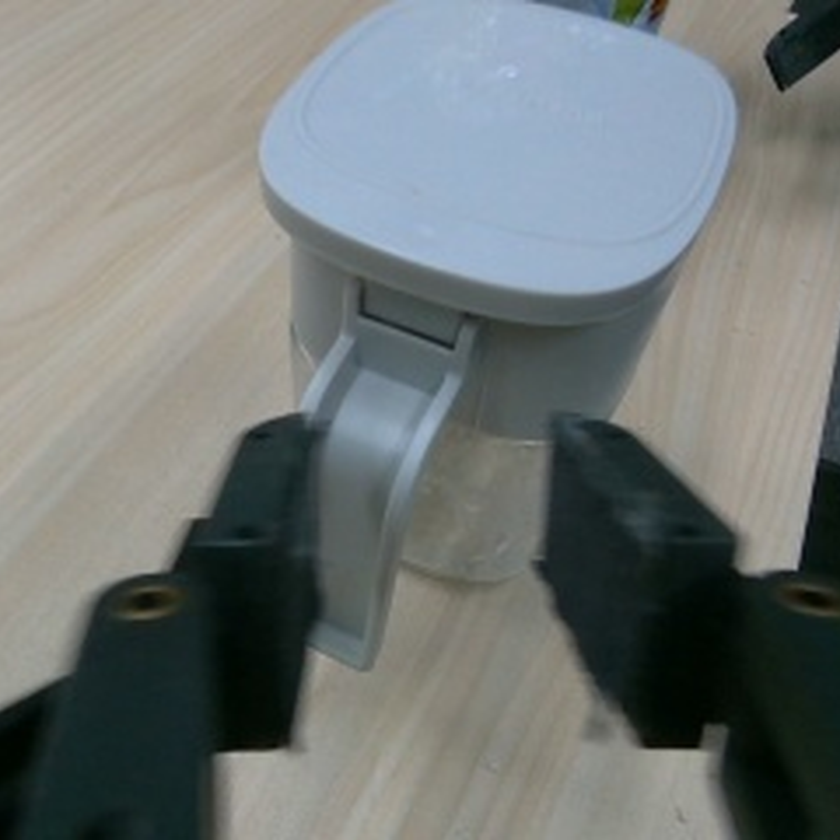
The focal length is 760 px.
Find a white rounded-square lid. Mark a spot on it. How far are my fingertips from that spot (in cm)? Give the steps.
Where the fingertips would meet: at (436, 471), depth ≈ 11.4 cm
White rounded-square lid: at (498, 148), depth ≈ 12.5 cm
Forward = object depth - fingertip depth = 12.5 - 11.4 = 1.1 cm
Right of the fingertips ≈ 1.1 cm
Down from the fingertips ≈ -5.2 cm
Distance = √(forward² + right² + down²) = √(1.1² + 1.1² + (-5.2)²) = 5.4 cm
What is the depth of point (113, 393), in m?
0.234
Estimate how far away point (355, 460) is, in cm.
12.5
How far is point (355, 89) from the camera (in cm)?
13.2
